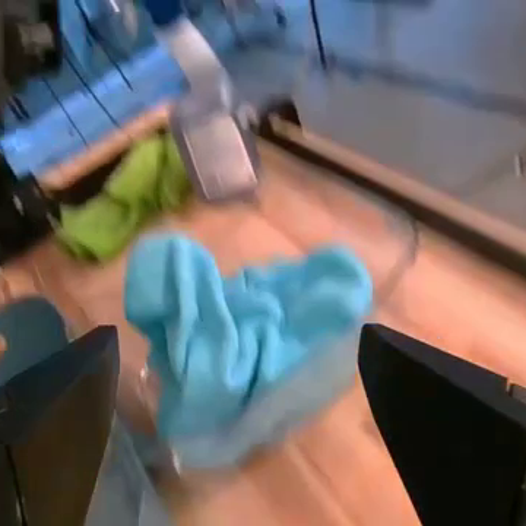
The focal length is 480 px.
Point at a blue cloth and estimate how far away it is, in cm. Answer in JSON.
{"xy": [247, 328], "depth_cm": 36.2}
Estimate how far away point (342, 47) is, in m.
2.76
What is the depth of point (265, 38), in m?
3.23
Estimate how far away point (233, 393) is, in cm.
33.2
